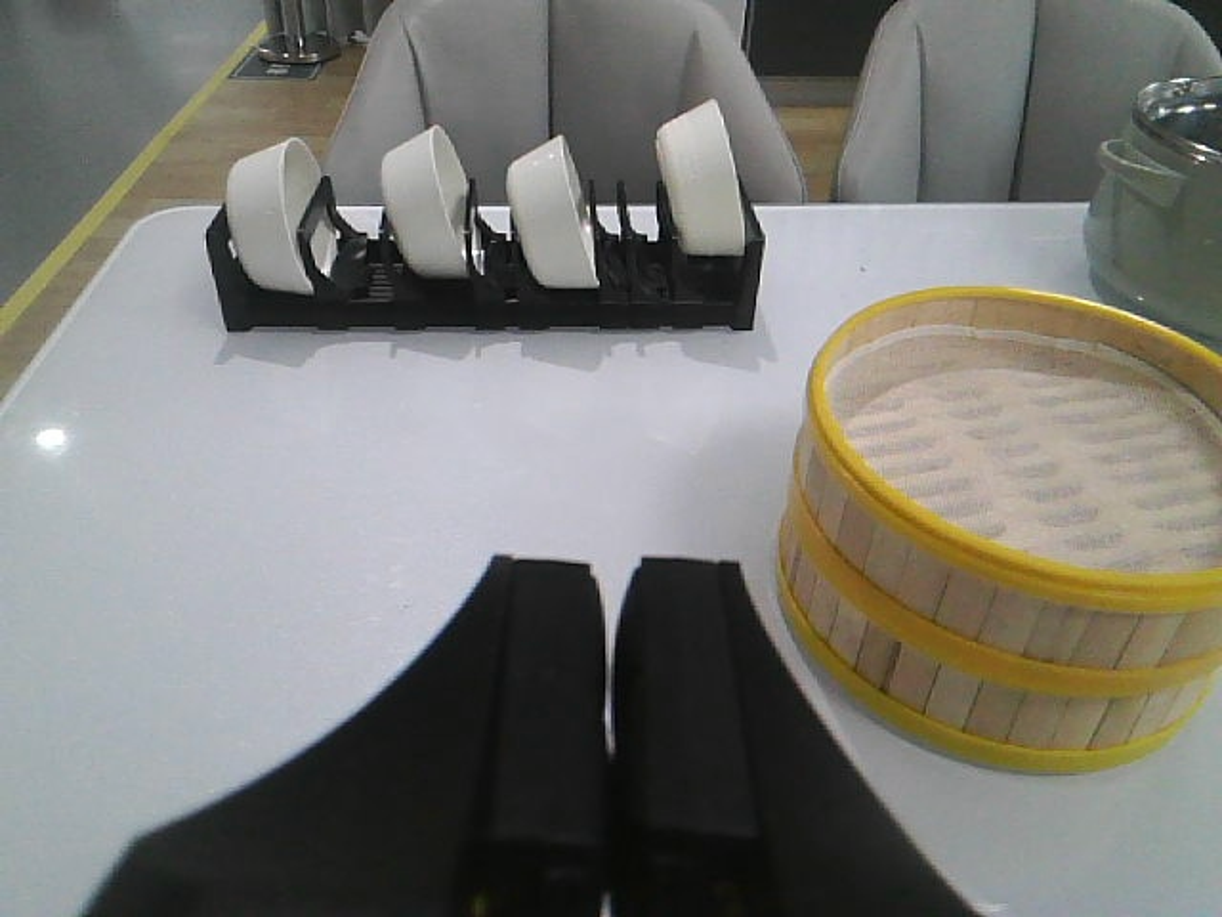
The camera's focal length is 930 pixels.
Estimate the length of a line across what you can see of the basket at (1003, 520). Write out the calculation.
Actual span: about 24.8 cm
Opposite edges: (1000, 289), (1000, 765)
Apparent span = 765 - 289 = 476 px
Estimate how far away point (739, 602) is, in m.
0.105
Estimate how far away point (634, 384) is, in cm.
67.3
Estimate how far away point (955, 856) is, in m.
0.400
